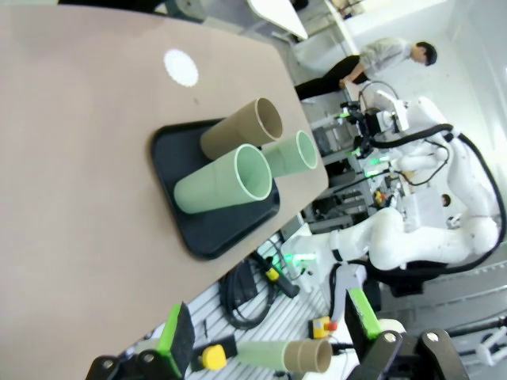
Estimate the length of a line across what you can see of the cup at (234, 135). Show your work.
Real size ≈ 16.8 cm
Edge pixels: (203, 151), (277, 114)
Size in pixels = √((277 - 203)² + (151 - 114)²) = 83 px
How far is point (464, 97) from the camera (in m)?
3.129
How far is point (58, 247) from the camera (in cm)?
31.8
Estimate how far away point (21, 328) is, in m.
0.244
